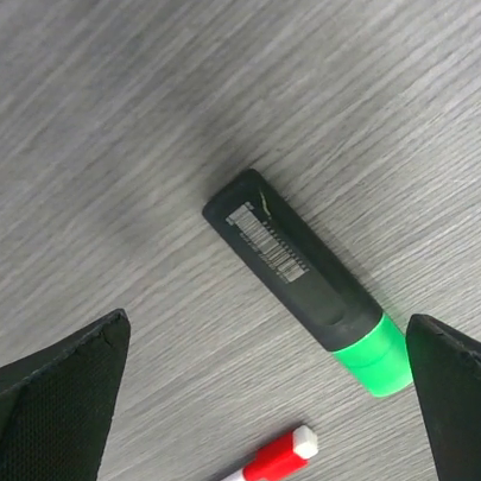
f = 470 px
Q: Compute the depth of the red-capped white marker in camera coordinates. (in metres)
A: 0.213
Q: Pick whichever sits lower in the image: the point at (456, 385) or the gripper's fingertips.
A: the point at (456, 385)
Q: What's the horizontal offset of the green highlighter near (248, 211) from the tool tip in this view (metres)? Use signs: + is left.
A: 0.008
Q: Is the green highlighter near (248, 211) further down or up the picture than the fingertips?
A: up
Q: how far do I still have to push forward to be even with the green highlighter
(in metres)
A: 0.031
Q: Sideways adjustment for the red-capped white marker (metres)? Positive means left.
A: -0.006
